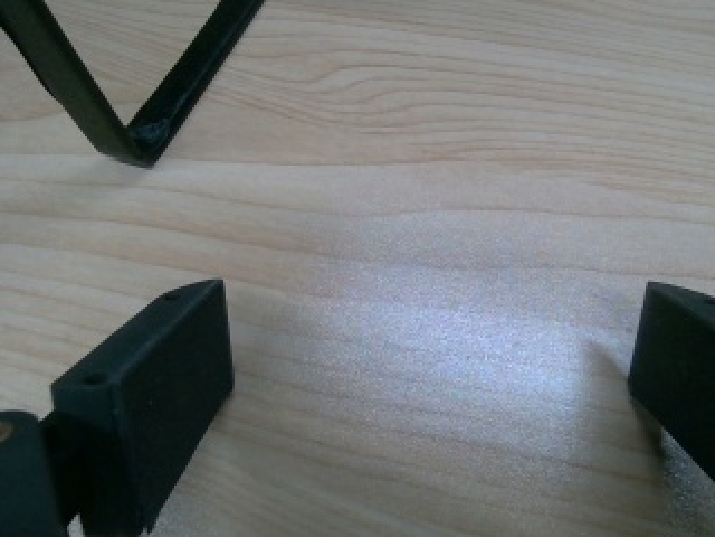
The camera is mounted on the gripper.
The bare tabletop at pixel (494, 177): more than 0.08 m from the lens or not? yes
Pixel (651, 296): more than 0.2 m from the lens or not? no
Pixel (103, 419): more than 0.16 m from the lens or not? no
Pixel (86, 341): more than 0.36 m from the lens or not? no
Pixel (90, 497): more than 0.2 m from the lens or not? no
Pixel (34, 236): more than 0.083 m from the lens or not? yes
